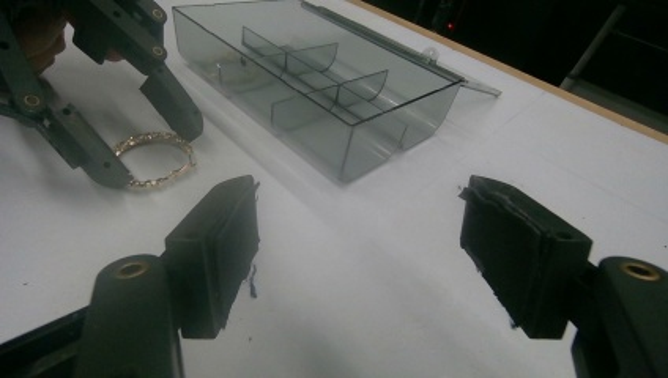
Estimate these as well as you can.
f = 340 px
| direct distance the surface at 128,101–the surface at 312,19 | 17.9 centimetres |
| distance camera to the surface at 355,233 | 17.9 centimetres |
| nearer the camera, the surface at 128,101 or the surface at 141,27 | the surface at 141,27 |
